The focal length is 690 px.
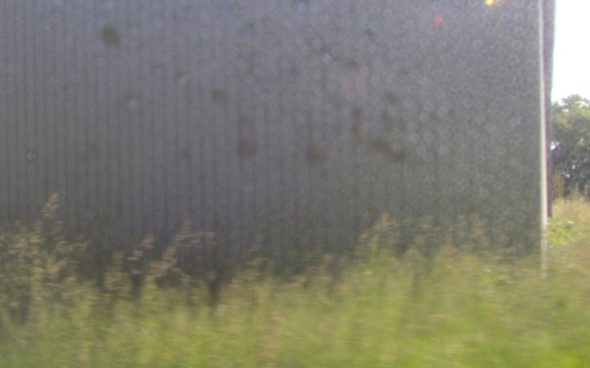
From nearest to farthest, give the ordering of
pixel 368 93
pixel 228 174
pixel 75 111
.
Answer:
pixel 368 93
pixel 228 174
pixel 75 111

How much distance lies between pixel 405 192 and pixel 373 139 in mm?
702

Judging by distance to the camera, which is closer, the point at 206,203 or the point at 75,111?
the point at 206,203

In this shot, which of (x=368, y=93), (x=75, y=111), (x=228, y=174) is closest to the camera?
(x=368, y=93)

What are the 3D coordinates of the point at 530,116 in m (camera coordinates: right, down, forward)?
(2.46, -0.68, 7.87)

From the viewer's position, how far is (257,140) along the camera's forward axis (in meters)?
8.82

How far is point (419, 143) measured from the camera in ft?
27.0

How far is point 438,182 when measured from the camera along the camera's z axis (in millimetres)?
8154

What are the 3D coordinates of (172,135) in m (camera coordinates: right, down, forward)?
(-1.63, -0.63, 9.19)

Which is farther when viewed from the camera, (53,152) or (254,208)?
(53,152)

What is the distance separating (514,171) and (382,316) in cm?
323

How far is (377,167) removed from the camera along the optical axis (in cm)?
835

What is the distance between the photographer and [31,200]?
9934mm

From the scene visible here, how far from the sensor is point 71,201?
971 cm

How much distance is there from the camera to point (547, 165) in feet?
25.9

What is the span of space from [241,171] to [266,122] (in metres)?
0.68

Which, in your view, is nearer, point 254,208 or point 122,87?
point 254,208

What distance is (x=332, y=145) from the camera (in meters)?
8.51

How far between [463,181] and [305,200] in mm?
1798

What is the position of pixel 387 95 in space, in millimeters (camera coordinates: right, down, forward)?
(1033, -987, 8346)

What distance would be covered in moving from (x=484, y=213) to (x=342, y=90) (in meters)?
2.10

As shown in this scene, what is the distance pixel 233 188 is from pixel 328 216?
50.7 inches

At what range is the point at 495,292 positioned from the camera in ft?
17.3
